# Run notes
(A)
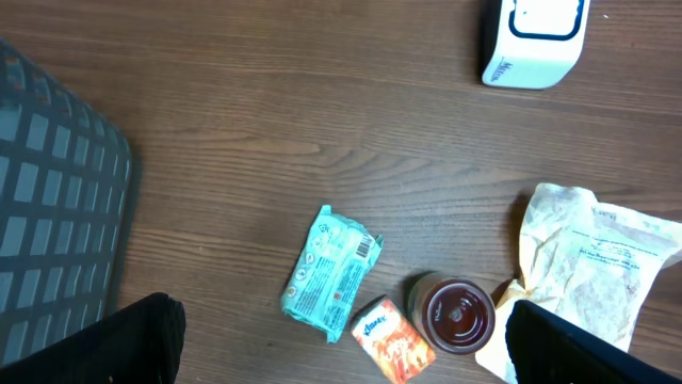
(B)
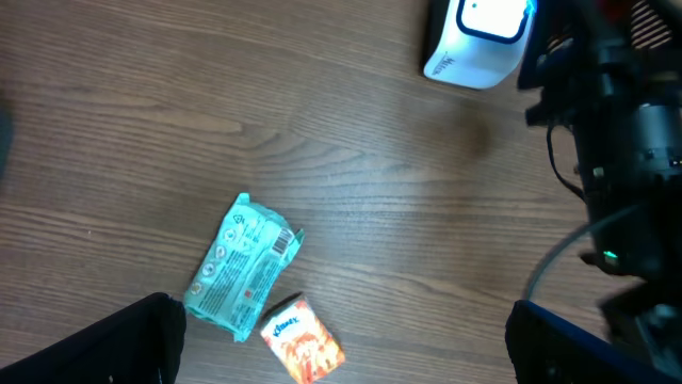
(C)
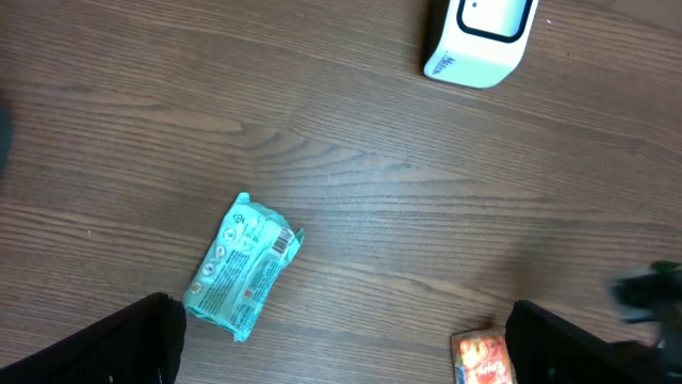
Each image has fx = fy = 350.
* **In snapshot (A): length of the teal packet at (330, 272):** 0.115 m
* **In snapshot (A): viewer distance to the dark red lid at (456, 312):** 0.296 m
